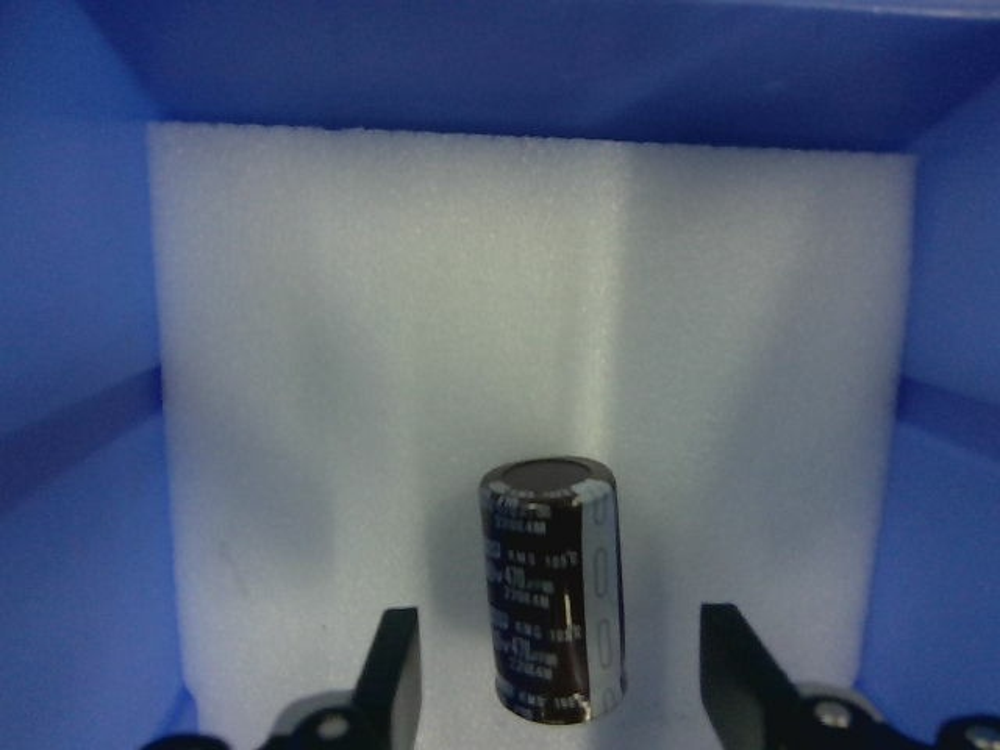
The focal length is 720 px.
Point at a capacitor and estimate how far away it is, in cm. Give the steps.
Position in the image: (550, 508)
Opposite edges: (487, 596), (621, 585)
Apparent size = √((621 - 487)² + (596 - 585)²) = 134 px
Actual size ≈ 3.1 cm
Distance = focal length × actual size / apparent size = 720 × 3.1 / 134 = 16.7 cm
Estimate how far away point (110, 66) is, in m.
0.143
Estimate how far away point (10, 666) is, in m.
0.129
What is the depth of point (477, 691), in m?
0.198
